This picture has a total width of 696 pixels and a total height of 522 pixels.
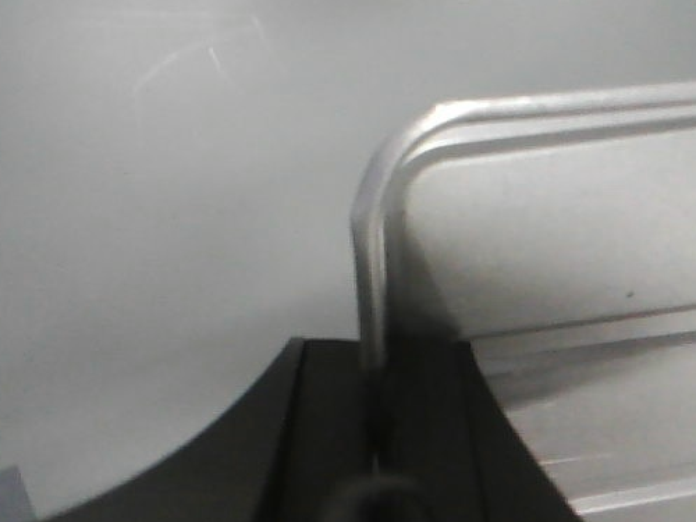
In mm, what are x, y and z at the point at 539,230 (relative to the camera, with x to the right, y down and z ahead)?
(34, -5, 120)

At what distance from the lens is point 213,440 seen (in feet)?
0.27

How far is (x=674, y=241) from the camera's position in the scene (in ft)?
0.41

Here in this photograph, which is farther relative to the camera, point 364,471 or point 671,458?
point 671,458

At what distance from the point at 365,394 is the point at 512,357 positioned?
0.04 meters

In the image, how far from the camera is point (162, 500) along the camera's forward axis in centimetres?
7.0

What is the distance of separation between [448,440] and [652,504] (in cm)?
8.6

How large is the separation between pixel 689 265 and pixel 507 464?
0.07 meters

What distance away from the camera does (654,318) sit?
5.14 inches

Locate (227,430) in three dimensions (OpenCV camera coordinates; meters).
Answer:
(-0.015, 0.021, 0.085)

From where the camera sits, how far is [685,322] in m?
0.13

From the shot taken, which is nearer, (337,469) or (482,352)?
(337,469)

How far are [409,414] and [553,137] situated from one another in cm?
5.4

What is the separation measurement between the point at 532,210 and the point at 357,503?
61mm

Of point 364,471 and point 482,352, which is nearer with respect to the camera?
point 364,471

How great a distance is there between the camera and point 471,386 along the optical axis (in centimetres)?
10.4

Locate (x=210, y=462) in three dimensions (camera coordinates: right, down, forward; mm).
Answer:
(-15, 23, 78)

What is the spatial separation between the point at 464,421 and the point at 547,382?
4.7cm

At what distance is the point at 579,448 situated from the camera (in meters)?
0.14

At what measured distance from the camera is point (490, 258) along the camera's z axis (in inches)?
4.67

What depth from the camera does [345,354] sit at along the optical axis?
11.3cm
